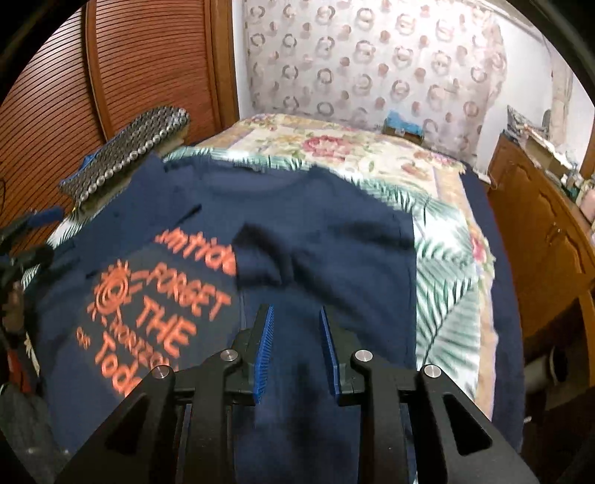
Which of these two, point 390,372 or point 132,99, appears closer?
point 390,372

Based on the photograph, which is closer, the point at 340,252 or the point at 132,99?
the point at 340,252

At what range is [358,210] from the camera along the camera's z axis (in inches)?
10.03

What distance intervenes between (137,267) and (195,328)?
0.10m

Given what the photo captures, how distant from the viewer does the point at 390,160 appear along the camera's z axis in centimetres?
92.9

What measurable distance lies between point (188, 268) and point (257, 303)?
0.262ft

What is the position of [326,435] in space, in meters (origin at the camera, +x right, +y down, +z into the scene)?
(0.019, 0.118, 0.115)

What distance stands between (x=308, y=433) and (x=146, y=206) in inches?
12.31

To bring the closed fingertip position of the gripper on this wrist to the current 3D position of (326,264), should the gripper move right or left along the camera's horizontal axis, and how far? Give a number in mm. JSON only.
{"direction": "right", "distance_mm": 25}

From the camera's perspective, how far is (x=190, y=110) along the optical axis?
91.7cm

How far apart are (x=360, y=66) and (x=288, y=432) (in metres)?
2.04

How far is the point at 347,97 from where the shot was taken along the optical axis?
1.55m

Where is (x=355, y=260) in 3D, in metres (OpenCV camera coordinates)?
(0.055, 0.006, 0.212)

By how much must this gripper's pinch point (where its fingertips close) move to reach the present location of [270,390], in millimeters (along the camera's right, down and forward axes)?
(-19, 57, 8)

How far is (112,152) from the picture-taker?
298 millimetres

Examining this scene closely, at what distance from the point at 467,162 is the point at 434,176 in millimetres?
1090

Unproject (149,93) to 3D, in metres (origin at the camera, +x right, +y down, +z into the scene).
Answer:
(-0.629, -0.679, 0.651)

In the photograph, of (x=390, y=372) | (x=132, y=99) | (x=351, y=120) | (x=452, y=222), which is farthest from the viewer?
(x=351, y=120)

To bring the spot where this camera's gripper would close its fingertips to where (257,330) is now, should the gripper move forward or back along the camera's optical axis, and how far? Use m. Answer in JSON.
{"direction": "back", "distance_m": 0.031}

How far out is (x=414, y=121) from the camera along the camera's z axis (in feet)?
4.80

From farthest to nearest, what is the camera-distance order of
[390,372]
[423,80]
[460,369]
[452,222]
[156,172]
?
[423,80], [156,172], [452,222], [460,369], [390,372]

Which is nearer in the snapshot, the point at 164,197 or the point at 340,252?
the point at 340,252

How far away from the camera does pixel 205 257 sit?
213 millimetres

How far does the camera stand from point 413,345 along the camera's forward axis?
0.508 ft

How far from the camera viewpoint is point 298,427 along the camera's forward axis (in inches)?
4.70

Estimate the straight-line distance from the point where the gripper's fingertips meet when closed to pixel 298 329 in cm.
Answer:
4.4

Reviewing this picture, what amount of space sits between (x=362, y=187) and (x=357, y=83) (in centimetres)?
175.5
